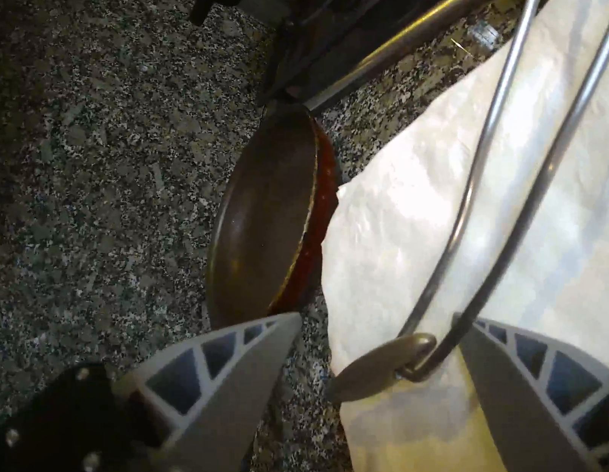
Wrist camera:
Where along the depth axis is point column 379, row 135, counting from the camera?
26.5 centimeters.

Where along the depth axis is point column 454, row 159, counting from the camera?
12.8 centimeters.

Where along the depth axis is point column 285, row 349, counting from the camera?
11.1 centimeters.

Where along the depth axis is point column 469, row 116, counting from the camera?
12.5 centimeters.

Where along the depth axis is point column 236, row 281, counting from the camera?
36.0 centimeters.

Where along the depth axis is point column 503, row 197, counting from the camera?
10.9 centimeters.

